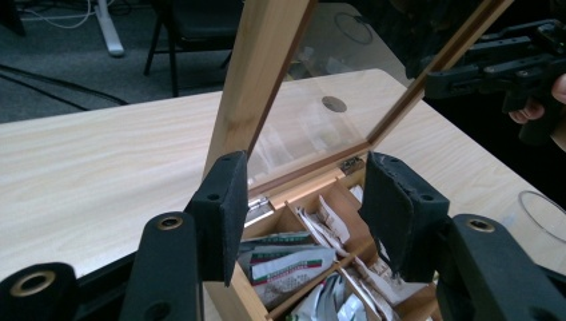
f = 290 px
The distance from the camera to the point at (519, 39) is 10 in.
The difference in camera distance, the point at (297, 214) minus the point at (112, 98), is -40 in.
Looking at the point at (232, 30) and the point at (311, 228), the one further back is the point at (232, 30).
